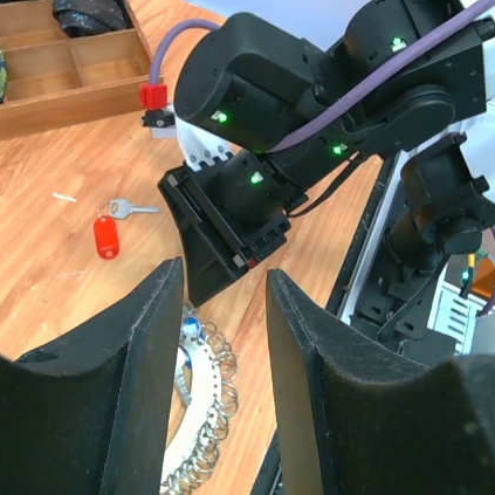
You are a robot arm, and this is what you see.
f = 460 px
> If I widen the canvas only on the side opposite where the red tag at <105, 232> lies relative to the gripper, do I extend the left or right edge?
right
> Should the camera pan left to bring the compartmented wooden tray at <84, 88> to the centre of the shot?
yes
